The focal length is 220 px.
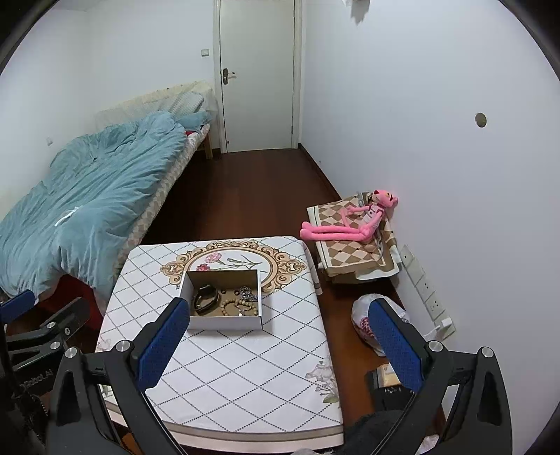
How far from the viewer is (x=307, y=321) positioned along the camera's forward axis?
0.45 m

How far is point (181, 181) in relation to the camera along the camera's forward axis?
1886mm

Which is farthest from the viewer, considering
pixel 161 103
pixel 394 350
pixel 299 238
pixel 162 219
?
pixel 161 103

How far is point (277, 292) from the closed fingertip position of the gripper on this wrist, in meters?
0.39

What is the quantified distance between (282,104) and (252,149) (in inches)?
26.11

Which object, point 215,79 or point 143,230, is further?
point 215,79

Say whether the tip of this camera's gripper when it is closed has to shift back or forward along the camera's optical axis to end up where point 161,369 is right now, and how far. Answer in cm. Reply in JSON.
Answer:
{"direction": "back", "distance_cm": 5.9}

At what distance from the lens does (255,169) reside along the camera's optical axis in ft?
6.66

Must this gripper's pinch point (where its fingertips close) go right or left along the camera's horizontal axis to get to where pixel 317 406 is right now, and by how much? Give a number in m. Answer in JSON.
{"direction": "right", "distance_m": 0.073}

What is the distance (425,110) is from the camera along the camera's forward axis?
546 millimetres

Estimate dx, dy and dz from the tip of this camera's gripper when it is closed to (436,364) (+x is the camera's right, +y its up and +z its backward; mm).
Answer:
(57, -10, 76)

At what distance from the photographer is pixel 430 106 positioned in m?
0.51

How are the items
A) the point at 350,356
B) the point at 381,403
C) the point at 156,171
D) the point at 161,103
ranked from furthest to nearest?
the point at 161,103 → the point at 156,171 → the point at 350,356 → the point at 381,403

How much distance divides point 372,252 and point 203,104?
2.07m

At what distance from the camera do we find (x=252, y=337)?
422mm

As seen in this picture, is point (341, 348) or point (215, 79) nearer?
point (341, 348)

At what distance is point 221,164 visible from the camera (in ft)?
7.04

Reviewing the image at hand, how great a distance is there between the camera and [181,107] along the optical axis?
176.2 cm

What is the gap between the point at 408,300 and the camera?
0.81m

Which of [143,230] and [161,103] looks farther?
[161,103]

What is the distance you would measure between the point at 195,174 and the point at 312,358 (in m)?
2.02

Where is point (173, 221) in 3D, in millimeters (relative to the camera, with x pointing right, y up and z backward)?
(-755, 118, -1421)

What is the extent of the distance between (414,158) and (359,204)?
444mm

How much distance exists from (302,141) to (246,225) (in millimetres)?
1478

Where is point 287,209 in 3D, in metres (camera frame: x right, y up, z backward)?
(0.066, 0.201, -1.525)

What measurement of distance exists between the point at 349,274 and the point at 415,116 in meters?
0.72

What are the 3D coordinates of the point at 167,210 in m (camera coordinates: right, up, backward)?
(-0.862, 0.212, -1.518)
